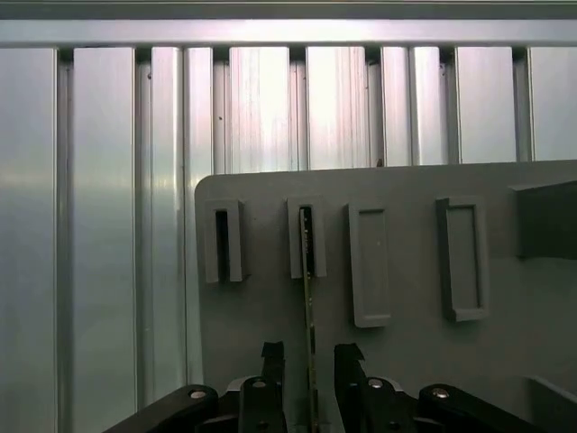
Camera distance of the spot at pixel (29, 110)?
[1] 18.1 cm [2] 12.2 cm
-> [1] 18.1 cm
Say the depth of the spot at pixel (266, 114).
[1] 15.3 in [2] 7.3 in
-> [2] 7.3 in
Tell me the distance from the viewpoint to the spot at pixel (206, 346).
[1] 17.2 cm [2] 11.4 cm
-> [1] 17.2 cm
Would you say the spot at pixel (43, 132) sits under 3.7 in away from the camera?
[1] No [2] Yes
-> [1] No
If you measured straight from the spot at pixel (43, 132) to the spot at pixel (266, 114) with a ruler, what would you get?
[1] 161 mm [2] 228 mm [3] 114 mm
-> [3] 114 mm
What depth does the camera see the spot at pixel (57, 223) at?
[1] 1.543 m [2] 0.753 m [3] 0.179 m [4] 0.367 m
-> [3] 0.179 m
